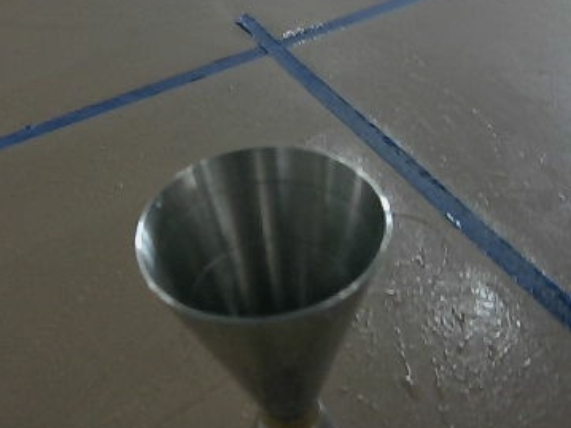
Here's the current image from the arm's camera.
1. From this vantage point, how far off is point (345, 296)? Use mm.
Roughly 128 mm.
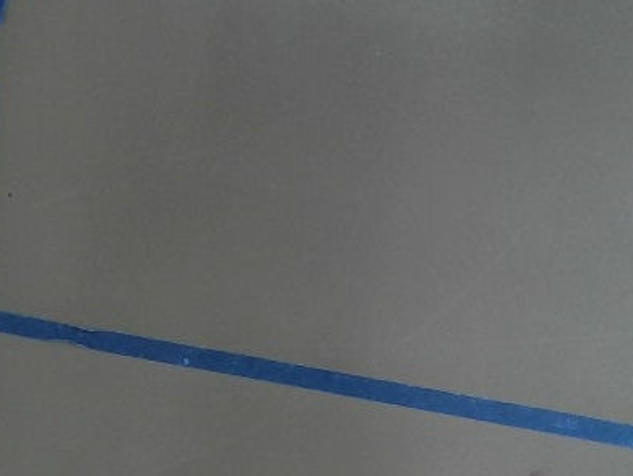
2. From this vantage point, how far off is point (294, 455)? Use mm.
Roughly 333 mm.
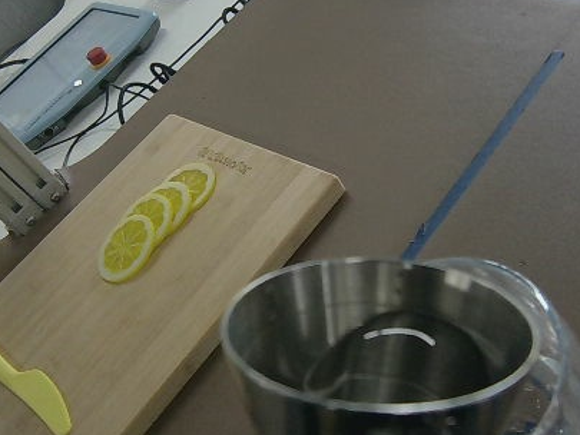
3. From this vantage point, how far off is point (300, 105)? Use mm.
Roughly 614 mm.
